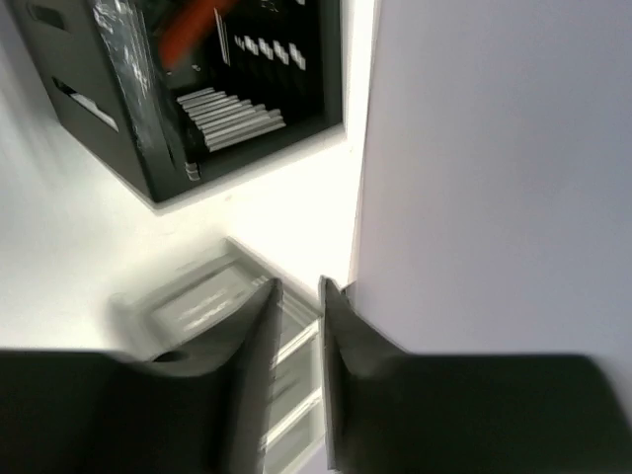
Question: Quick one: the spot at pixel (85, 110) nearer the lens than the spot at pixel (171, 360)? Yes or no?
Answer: No.

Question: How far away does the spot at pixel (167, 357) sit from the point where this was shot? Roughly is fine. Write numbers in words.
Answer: Seventy-four millimetres.

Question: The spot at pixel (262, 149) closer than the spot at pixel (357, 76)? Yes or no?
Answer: Yes.

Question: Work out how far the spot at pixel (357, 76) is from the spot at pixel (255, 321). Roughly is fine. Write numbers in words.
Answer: Three hundred forty-four millimetres.

